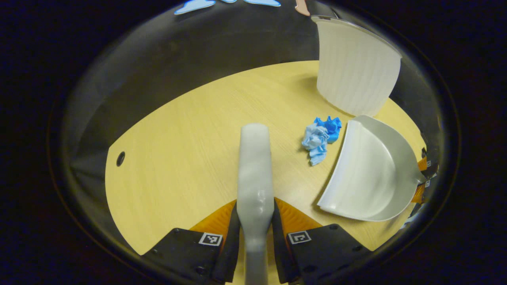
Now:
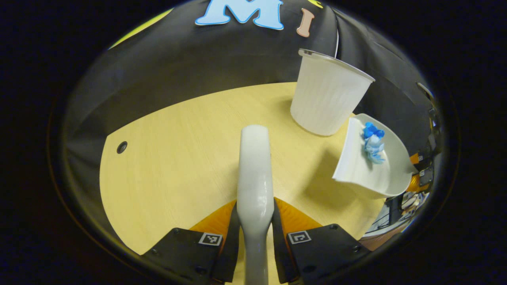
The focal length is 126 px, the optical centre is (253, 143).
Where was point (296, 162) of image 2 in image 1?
hidden
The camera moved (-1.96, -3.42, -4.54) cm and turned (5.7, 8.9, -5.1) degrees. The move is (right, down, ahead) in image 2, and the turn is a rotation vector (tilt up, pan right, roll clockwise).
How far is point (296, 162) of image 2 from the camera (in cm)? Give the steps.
Match in image 1: hidden, so can't triangulate
Depth ≈ 28.6 cm
